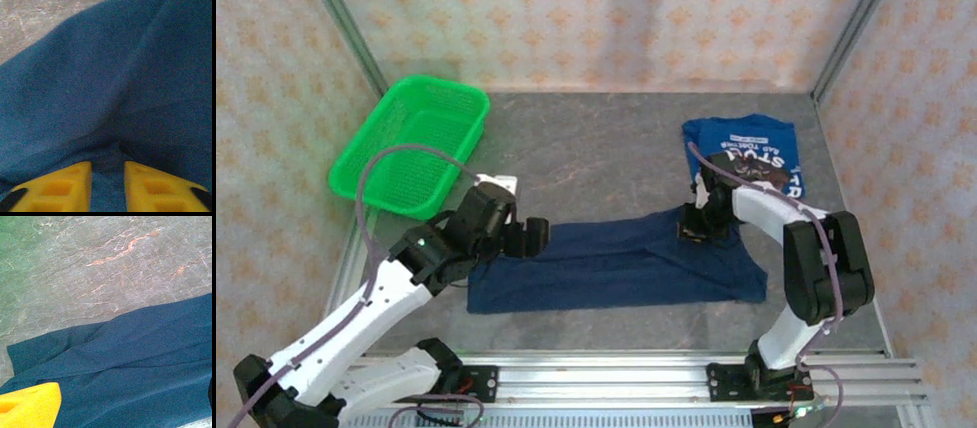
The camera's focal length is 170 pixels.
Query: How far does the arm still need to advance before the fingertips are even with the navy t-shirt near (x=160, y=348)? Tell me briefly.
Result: That'd be 0.177 metres.
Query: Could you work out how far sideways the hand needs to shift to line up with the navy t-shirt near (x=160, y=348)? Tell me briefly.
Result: That's 0.045 metres to the right.
